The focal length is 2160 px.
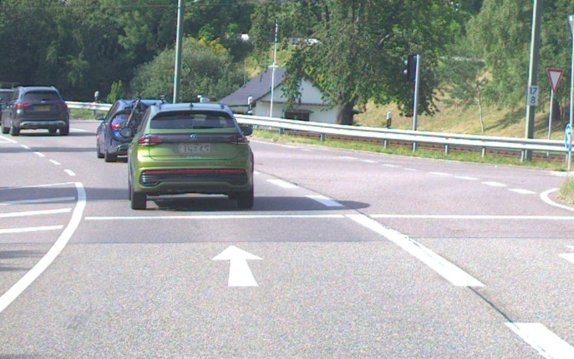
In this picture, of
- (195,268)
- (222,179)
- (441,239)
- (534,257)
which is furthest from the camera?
(222,179)

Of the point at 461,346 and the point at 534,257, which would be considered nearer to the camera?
the point at 461,346

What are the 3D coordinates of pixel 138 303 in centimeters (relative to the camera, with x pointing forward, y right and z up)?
(1603, -110, -91)

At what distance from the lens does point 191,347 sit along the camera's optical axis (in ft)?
43.6

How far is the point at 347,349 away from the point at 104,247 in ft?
29.4

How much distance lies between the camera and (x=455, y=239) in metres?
23.3

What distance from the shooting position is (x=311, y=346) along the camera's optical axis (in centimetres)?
1330

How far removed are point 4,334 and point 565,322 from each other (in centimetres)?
384

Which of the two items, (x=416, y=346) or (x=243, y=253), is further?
(x=243, y=253)

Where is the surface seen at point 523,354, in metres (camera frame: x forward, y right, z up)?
(13.00, 1.43, -1.05)

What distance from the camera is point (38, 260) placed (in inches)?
789

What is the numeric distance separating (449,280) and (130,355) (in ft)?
18.7

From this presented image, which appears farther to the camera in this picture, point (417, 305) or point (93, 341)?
point (417, 305)

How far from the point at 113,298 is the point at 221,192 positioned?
1247 cm

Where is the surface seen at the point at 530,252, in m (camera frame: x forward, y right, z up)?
(21.44, 2.42, -0.72)

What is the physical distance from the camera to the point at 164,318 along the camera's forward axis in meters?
15.0

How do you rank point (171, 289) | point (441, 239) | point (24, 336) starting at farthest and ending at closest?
point (441, 239) > point (171, 289) > point (24, 336)

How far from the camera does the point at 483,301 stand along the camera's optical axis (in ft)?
53.3

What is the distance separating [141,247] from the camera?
2206cm

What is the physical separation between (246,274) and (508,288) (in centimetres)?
245

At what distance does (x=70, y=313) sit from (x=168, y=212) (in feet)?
43.3

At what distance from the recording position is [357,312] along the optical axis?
15319 millimetres

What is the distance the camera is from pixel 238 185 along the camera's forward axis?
95.3 ft
